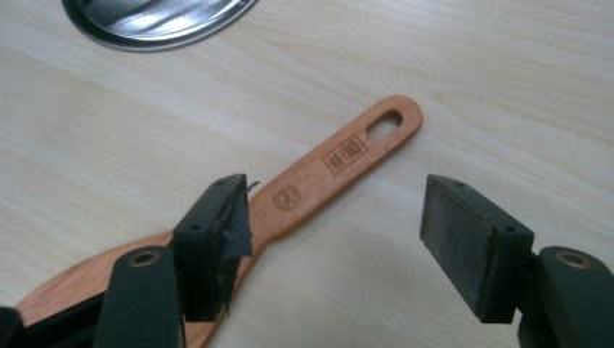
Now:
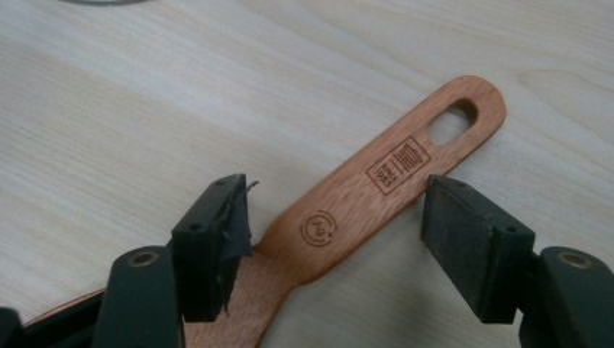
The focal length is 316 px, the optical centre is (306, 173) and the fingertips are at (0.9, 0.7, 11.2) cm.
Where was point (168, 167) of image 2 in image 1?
[183, 161]
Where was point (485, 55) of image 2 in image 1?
[411, 82]
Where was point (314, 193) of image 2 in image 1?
[284, 174]
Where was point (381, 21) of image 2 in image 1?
[338, 60]
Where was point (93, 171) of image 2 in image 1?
[128, 164]
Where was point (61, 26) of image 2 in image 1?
[115, 67]
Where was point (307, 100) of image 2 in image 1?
[283, 114]
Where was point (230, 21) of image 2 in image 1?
[233, 62]
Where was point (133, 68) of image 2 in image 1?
[162, 94]
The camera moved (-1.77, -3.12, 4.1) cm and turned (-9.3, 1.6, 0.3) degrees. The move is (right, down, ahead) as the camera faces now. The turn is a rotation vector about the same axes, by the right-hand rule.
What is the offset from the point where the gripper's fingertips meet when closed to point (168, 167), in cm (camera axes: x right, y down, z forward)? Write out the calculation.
Match in image 1: (183, 161)
Lens distortion: small
With the camera's turn undone = (183, 161) rotated by (9.3, -1.6, -0.3) degrees = (170, 109)
Parallax in y = 109 - 167 = -58 px
Pixels from centre = 109 - 173 = -64 px
Depth = (focal length × move down - pixels from centre × move ahead) / parallax = (316 × (-3.12) - (-64) × 4.1) / (-58) = (-985.92 - (-262.4)) / (-58) = -723.52 / (-58) = 12.5 cm
Right of the camera = (x - centre x) × depth / focal length = (168 - 306) × 12.5 / 316 = -5.5 cm
Down from the camera = (y - centre y) × depth / focal length = (167 - 173) × 12.5 / 316 = -0.2 cm
Offset = (right, down, depth) - fingertips = (-5.5, -0.2, 12.5) - (0.9, 0.7, 11.2) = (-6.4, -0.9, 1.3) cm
Is that point where the fingertips would close? no
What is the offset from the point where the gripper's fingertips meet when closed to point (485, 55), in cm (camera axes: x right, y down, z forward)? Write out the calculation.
Match in image 1: (411, 82)
Lens distortion: small
With the camera's turn undone = (411, 82) rotated by (9.3, -1.6, -0.3) degrees = (407, 24)
Parallax in x = 407 - 485 = -78 px
Pixels from centre = 407 - 306 = 101 px
Depth = (focal length × move right - pixels from centre × move ahead) / parallax = (316 × (-1.77) - 101 × 4.1) / (-78) = (-559.32 - 414.1) / (-78) = -973.42 / (-78) = 12.5 cm
Right of the camera = (x - centre x) × depth / focal length = (485 - 306) × 12.5 / 316 = 7.1 cm
Down from the camera = (y - centre y) × depth / focal length = (55 - 173) × 12.5 / 316 = -4.7 cm
Offset = (right, down, depth) - fingertips = (7.1, -4.7, 12.5) - (0.9, 0.7, 11.2) = (6.2, -5.4, 1.3) cm
Is that point where the fingertips would close? no
